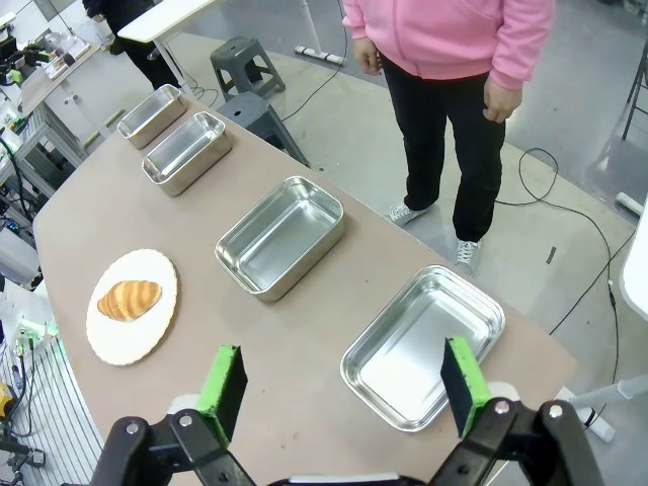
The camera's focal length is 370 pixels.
Which is the far one, pixel [348, 433] or pixel [61, 404]?
pixel [61, 404]
depth from camera for pixel [467, 78]
A rough figure will do.
72 cm
How distant is pixel [487, 287] from pixel [239, 70]? A rough figure will do.
181 cm
Is pixel [239, 70] farther from the camera than pixel [487, 287]? Yes or no?
yes
Depth estimate for pixel [342, 98], please. A rough figure will do.
213 cm
Pixel [257, 345]: more than 100 cm from the lens or not? Yes or no?
no
